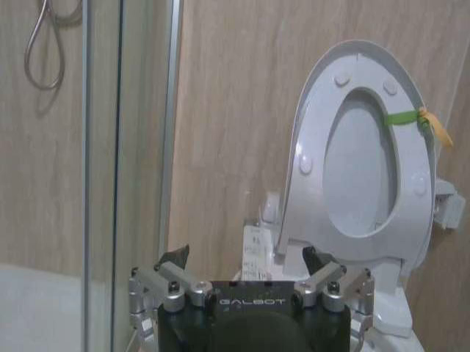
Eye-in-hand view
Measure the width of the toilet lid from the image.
That'd be about 38.9cm.

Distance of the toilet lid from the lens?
It's 68.6cm away.

